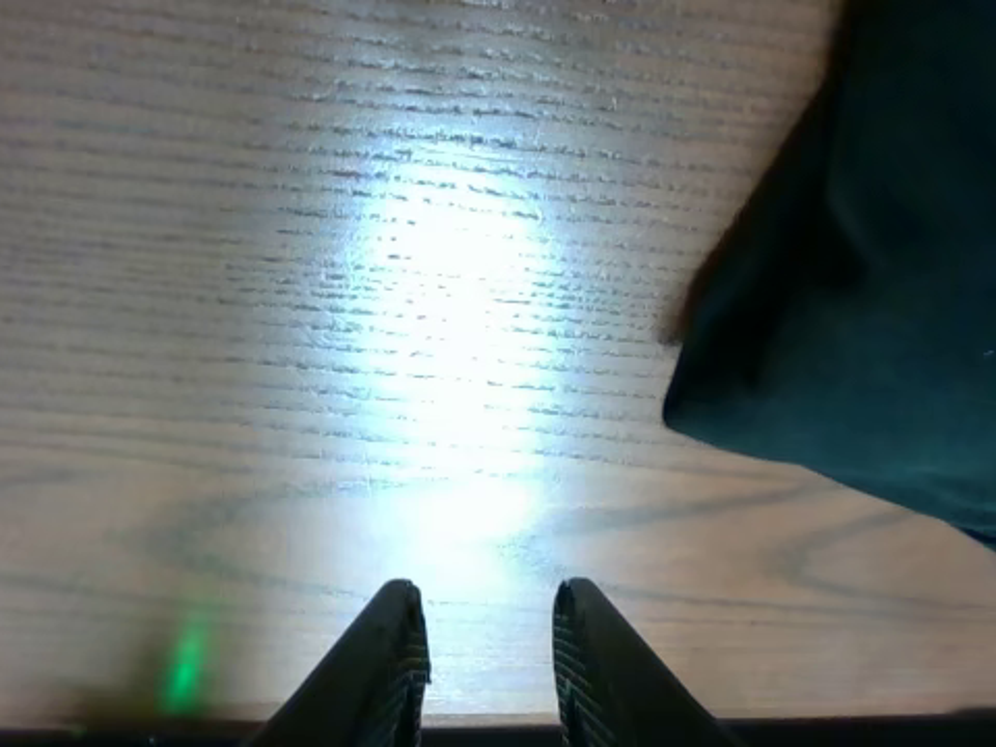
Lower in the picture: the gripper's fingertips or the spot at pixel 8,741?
the spot at pixel 8,741
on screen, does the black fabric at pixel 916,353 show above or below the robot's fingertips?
above
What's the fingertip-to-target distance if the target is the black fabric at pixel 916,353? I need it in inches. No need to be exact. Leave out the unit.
4
